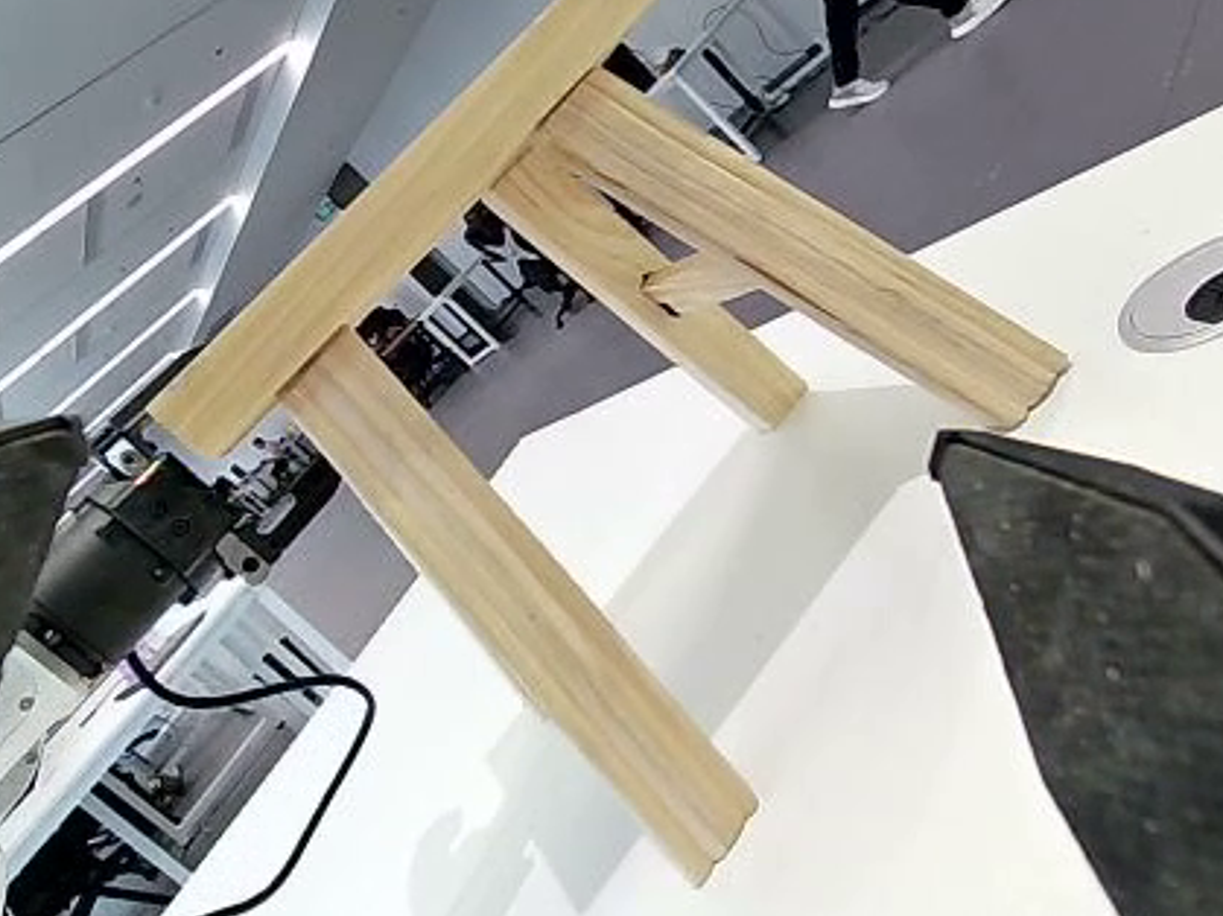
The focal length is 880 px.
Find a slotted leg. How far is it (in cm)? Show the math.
Pixel: (418, 485)
Edges: (313, 359), (726, 847)
Apparent span = √((726 − 313)² + (847 − 359)²) = 639 px
True span ≈ 20.7 cm
Distance = focal length × true span / apparent span = 880 × 20.7 / 639 = 28.5 cm
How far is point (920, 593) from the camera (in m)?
0.301
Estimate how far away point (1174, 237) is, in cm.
34.2
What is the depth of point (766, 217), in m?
0.328
